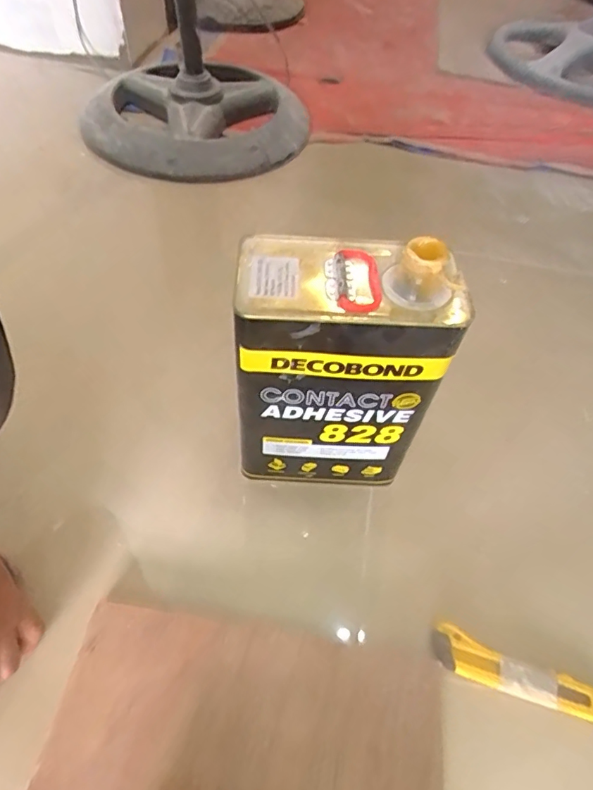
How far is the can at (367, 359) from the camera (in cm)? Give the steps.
Opposite edges: (352, 241), (352, 483)
Actual size ≈ 21.8 cm
Apparent size = 483 − 241 = 242 px
Focal length ≈ 500 px
Distance from the camera = focal length × actual size ÷ apparent size = 500 × 21.8 ÷ 242 = 45.0 cm
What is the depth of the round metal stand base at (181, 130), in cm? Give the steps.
Opposite edges: (79, 123), (310, 123)
Actual size ≈ 41.8 cm
Apparent size = 310 − 79 = 231 px
Distance from the camera = focal length × actual size ÷ apparent size = 500 × 41.8 ÷ 231 = 90.5 cm
